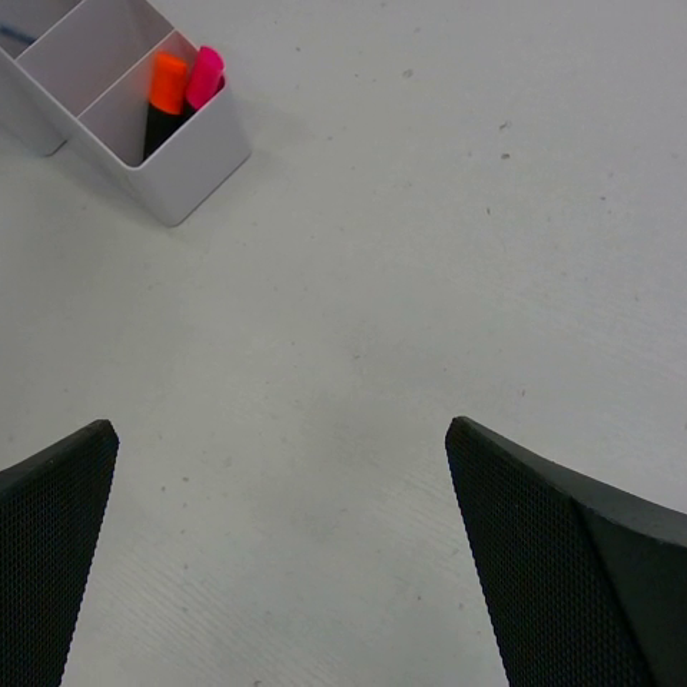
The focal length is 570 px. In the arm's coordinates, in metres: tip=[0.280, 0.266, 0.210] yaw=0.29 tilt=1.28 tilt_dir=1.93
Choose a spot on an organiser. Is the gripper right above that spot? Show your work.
Organiser: pixel (82, 75)
Going straight down, the gripper lands at: (356, 510)
Error right in the image ≈ -0.175 m
Error up in the image ≈ 0.295 m
Image right, in the arm's axes = (cos(yaw), sin(yaw)) = (cos(0.29), sin(0.29)) = (0.958, 0.286)
Image up, in the arm's axes = (-sin(yaw), cos(yaw)) = (-0.286, 0.958)
Move = error right * image right + error up * image up = -0.175 * (0.958, 0.286) + 0.295 * (-0.286, 0.958) = (-0.252, 0.233) m
Goal = tip + move = (0.280, 0.266) + (-0.252, 0.233) = (0.028, 0.499) m
Length of the move = sqrt((-0.252)^2 + 0.233^2) = 0.343 m
Lined up (within 0.02 m)? 0.343 >= 0.02, so no
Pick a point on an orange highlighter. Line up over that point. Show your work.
Orange highlighter: pixel (171, 70)
Going straight down, the gripper lands at: (356, 510)
Error right in the image ≈ -0.101 m
Error up in the image ≈ 0.272 m
Image right, in the arm's axes = (cos(yaw), sin(yaw)) = (cos(0.29), sin(0.29)) = (0.958, 0.286)
Image up, in the arm's axes = (-sin(yaw), cos(yaw)) = (-0.286, 0.958)
Move = error right * image right + error up * image up = -0.101 * (0.958, 0.286) + 0.272 * (-0.286, 0.958) = (-0.175, 0.232) m
Goal = tip + move = (0.280, 0.266) + (-0.175, 0.232) = (0.105, 0.498) m
Length of the move = sqrt((-0.175)^2 + 0.232^2) = 0.291 m
Lined up already (within 0.02 m)? 0.291 >= 0.02, so no
